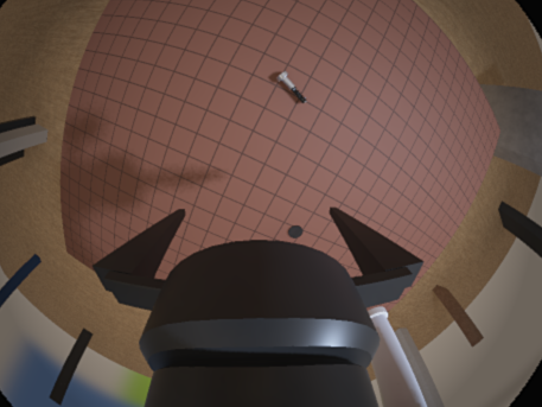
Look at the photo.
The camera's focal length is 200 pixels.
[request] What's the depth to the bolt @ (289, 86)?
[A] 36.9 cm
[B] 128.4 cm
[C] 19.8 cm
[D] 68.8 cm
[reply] C
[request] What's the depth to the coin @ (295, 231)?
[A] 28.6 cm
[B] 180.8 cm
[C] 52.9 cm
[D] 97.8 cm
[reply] A
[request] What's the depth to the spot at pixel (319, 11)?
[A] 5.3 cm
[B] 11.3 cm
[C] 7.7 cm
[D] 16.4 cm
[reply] D
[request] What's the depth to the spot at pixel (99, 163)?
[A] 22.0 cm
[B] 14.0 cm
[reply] A
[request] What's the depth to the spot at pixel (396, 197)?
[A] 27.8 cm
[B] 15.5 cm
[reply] A
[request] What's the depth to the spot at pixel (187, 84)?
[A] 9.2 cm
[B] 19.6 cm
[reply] B
